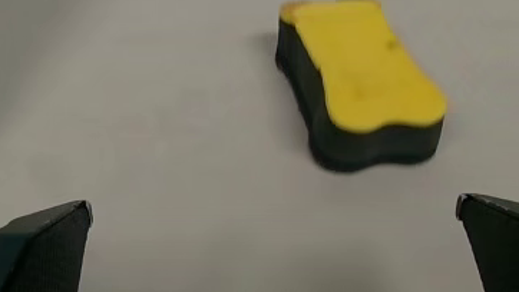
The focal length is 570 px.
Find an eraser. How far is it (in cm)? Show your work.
Location: (363, 83)
Opposite edges: (298, 105), (413, 60)
Size in the image = sqrt((413 - 298)^2 + (105 - 60)^2) = 123 px
True size: about 3.9 cm
Distance from the camera = focal length * true size / size in the image = 570 * 3.9 / 123 = 18.1 cm
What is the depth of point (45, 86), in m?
0.20
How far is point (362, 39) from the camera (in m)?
0.18
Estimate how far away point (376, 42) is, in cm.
18.3
